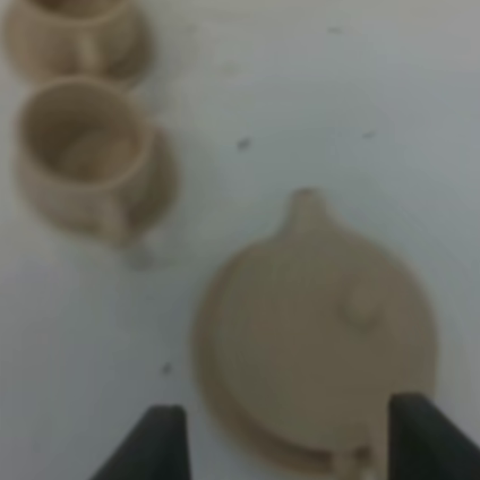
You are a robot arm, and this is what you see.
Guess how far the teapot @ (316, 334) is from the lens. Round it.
24 centimetres
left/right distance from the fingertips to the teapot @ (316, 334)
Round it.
2 centimetres to the right
